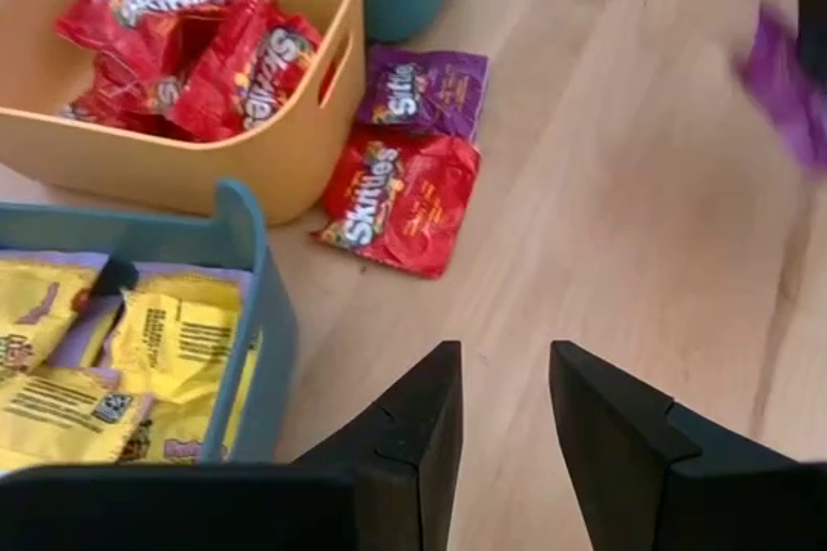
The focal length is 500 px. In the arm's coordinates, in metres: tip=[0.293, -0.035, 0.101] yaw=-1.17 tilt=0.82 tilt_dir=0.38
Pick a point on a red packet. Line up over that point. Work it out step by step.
Red packet: at (392, 199)
Going straight down, the gripper lands at: (482, 445)
Gap right in the picture ≈ -0.044 m
Gap up in the picture ≈ 0.116 m
Picture right, in the arm's axes = (cos(yaw), sin(yaw)) = (cos(-1.17), sin(-1.17)) = (0.390, -0.921)
Picture up, in the arm's axes = (-sin(yaw), cos(yaw)) = (0.921, 0.390)
Move = gap right × picture right + gap up × picture up = -0.044 × (0.390, -0.921) + 0.116 × (0.921, 0.390) = (0.090, 0.086) m
Target = tip + move = (0.293, -0.035) + (0.090, 0.086) = (0.383, 0.051) m
Length of the move = √(0.090² + 0.086²) = 0.124 m
Lined up already (within 0.02 m)? 0.124 ≥ 0.02, so no
